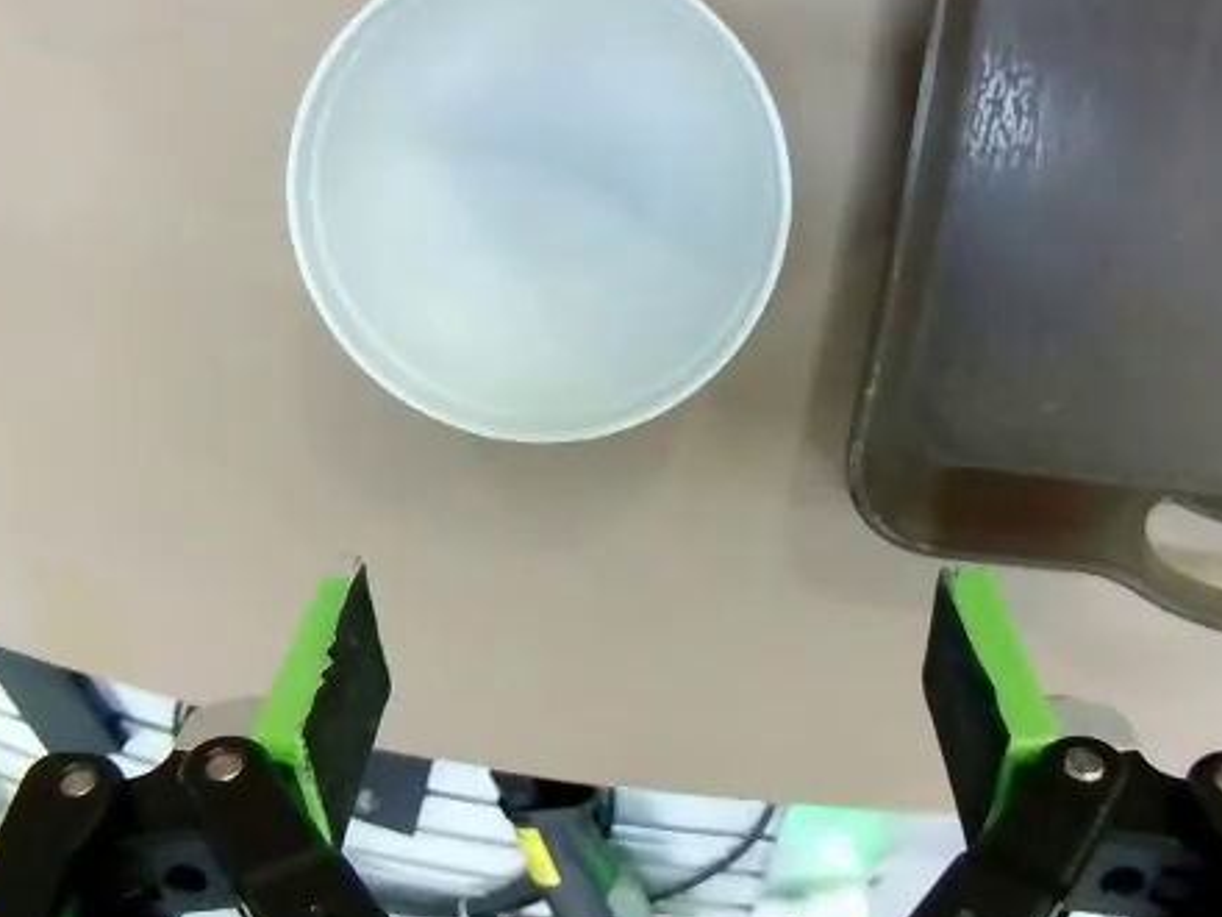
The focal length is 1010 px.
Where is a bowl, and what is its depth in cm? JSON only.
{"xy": [540, 193], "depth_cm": 26.3}
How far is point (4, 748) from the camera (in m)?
0.51
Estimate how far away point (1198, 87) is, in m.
0.25
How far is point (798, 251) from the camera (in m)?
0.27
